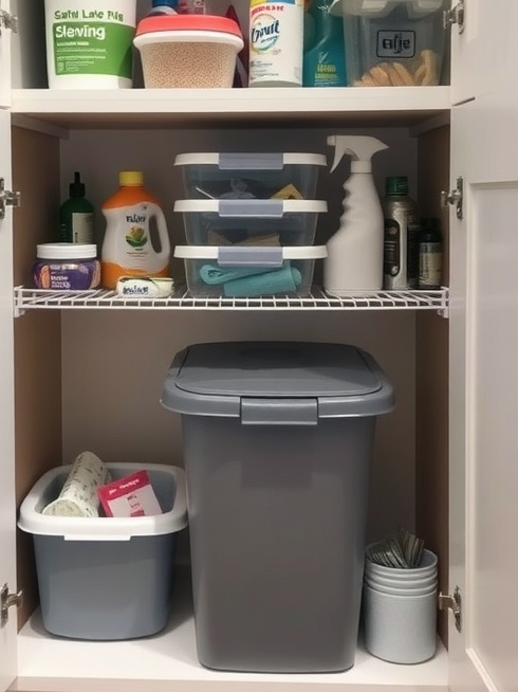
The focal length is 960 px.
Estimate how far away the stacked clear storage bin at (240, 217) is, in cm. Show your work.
Edges: (174, 212), (326, 212)
True size ~ 24.8 cm
Size in the image = 326 - 174 = 152 px
Distance = focal length * true size / size in the image = 960 * 24.8 / 152 = 156.6 cm
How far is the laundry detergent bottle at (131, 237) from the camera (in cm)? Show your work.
Edges: (135, 171), (135, 279)
True size ~ 19.0 cm
Size in the image = 279 - 171 = 108 px
Distance = focal length * true size / size in the image = 960 * 19.0 / 108 = 168.9 cm
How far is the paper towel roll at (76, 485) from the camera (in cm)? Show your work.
Edges: (92, 453), (50, 516)
True size ~ 13.1 cm
Size in the image = sqrt((92 - 50)**2 + (516 - 453)**2) = 76 px
Distance = focal length * true size / size in the image = 960 * 13.1 / 76 = 165.5 cm
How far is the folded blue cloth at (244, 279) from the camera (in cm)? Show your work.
Edges: (201, 280), (302, 280)
True size ~ 16.3 cm
Size in the image = 302 - 201 = 101 px
Distance = focal length * true size / size in the image = 960 * 16.3 / 101 = 154.9 cm
